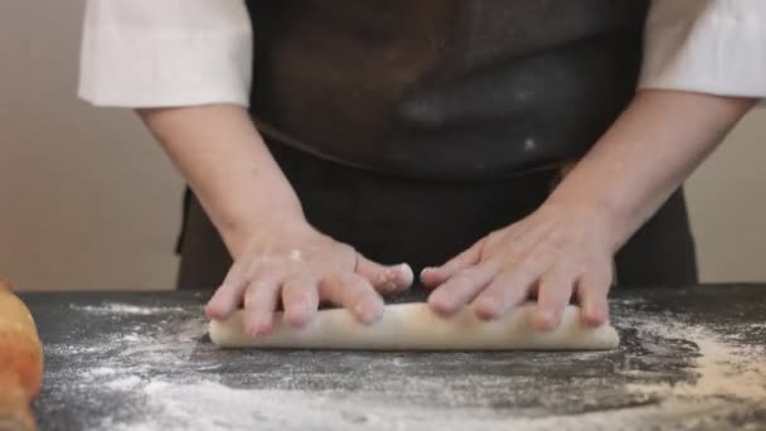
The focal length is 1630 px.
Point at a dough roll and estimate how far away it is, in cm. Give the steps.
Location: (421, 333)
Opposite edges: (209, 333), (617, 337)
Size in pixels = sqrt((617 - 209)**2 + (337 - 333)**2) = 408 px
Actual size ~ 36.0 cm
Distance = focal length * actual size / size in pixels = 1630 * 36.0 / 408 = 143.8 cm
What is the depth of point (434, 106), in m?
1.63
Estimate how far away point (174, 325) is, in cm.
153.4
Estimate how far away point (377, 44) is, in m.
1.65
